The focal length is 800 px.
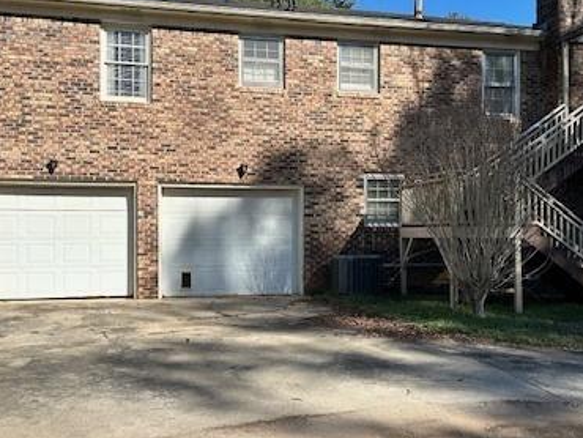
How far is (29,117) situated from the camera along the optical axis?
1487 centimetres

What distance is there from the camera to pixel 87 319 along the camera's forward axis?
12364 millimetres

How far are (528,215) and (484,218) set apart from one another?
1330 millimetres

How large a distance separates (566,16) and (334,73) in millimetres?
5160

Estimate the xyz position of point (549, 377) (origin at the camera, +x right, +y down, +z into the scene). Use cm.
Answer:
(258, 159, 792)

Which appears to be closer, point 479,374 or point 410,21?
point 479,374

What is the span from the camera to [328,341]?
10.1 metres

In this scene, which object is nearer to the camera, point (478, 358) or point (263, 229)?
point (478, 358)

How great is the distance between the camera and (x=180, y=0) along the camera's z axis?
1619 cm

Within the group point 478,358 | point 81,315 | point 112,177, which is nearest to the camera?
point 478,358

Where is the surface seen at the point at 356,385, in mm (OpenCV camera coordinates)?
(618, 1565, 7548)

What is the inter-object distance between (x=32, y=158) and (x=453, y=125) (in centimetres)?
759

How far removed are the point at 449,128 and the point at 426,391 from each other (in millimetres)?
6594

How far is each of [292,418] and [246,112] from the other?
1022cm

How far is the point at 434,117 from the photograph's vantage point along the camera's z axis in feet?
53.0

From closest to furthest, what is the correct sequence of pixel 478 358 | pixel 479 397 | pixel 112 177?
pixel 479 397 < pixel 478 358 < pixel 112 177

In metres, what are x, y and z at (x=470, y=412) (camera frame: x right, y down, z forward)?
(1.47, 1.59, 6.53)

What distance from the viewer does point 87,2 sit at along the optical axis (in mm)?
14855

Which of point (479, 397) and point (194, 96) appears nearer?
point (479, 397)

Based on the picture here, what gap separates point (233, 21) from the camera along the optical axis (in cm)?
1570

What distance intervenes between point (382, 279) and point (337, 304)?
75.7 inches

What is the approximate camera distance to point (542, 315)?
12256mm

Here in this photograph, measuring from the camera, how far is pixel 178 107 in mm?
15521
